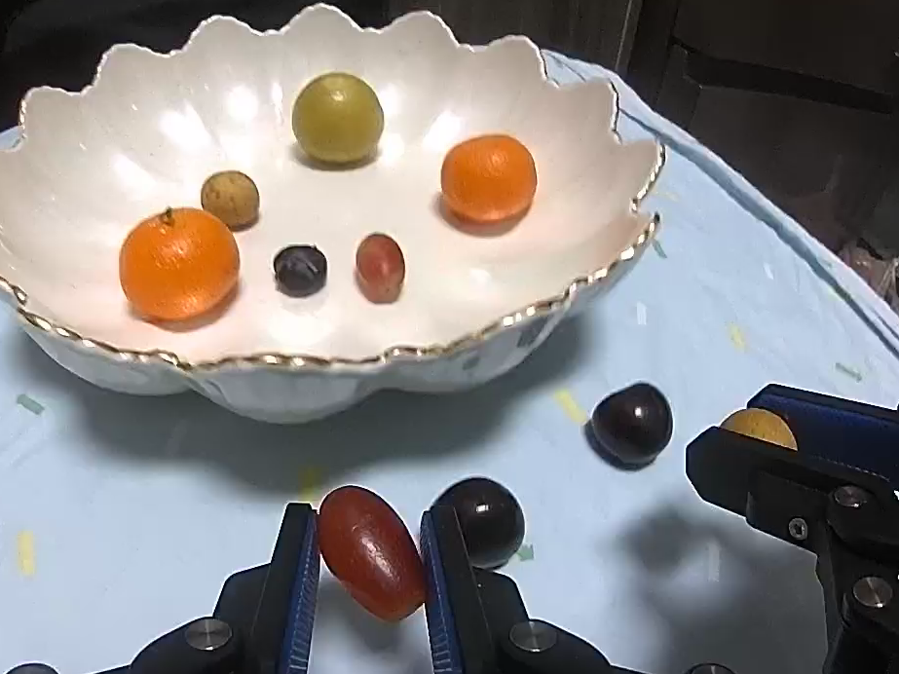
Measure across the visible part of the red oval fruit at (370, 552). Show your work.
Real span ~ 1.7 cm
Opposite edges: (339, 579), (403, 525)
Apparent span = sqrt((403 - 339)**2 + (579 - 525)**2) = 84 px
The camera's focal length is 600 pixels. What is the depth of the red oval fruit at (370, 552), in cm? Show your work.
Distance from the camera = focal length * real span / apparent span = 600 * 1.7 / 84 = 12.1 cm
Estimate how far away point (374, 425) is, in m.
0.199
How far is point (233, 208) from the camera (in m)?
0.248
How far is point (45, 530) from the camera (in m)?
0.167
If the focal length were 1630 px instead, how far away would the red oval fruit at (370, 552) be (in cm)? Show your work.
Distance from the camera = focal length * real span / apparent span = 1630 * 1.7 / 84 = 33.0 cm
